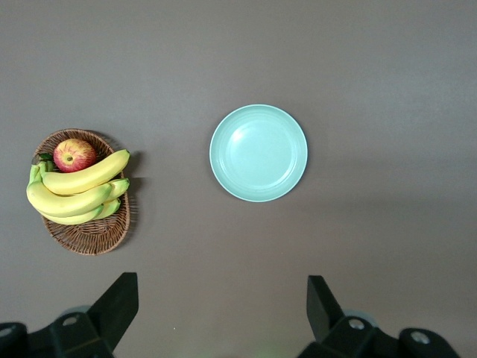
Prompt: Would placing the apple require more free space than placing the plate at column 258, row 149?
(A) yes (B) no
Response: (B)

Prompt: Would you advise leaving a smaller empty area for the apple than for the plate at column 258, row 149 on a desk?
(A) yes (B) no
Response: (A)

